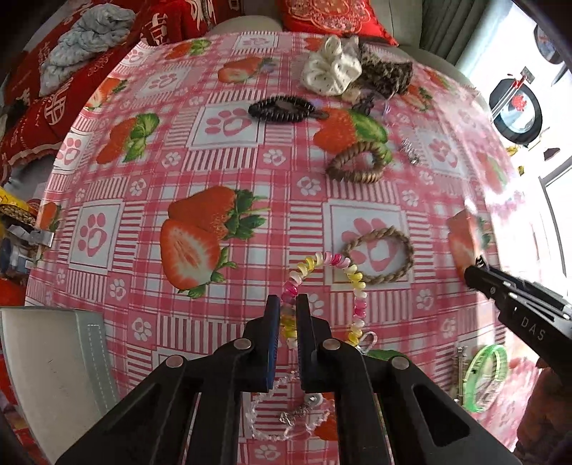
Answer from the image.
* **the spot at pixel (226, 355) depth:** 7.1 cm.
* **farther target (the spot at pixel (260, 130), the spot at pixel (288, 386)):** The spot at pixel (260, 130).
* **the spot at pixel (211, 196) camera range:** 16.6 cm.
